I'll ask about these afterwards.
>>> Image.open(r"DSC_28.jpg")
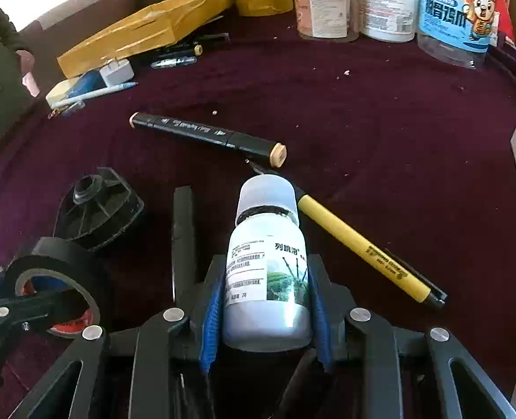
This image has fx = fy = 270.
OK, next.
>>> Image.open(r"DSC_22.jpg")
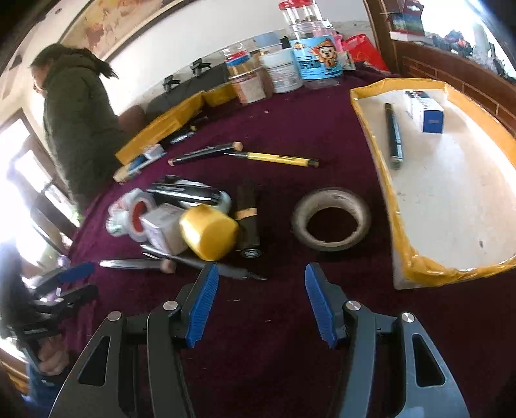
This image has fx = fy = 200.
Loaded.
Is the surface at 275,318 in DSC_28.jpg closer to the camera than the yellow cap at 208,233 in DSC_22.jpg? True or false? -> True.
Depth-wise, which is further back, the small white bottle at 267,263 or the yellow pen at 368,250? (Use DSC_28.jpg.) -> The yellow pen.
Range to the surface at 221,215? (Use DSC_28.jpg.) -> Approximately 15.7cm.
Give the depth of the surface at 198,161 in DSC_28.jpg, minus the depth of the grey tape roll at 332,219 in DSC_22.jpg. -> 3.1cm.
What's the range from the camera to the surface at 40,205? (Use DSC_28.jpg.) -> Approximately 19.0cm.
